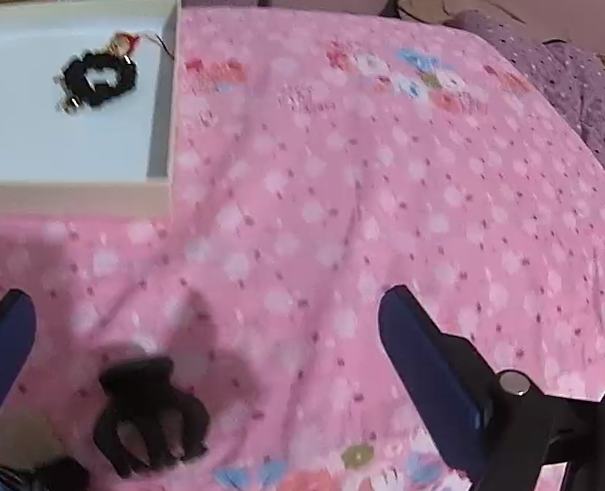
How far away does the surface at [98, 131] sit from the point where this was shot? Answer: 28.8 centimetres.
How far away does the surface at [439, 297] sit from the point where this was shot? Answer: 25.8 centimetres.
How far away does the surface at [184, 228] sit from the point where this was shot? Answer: 25.5 centimetres.
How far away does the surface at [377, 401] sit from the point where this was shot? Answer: 21.6 centimetres.
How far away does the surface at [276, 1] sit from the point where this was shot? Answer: 88.7 centimetres.
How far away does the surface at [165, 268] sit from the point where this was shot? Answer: 23.6 centimetres.
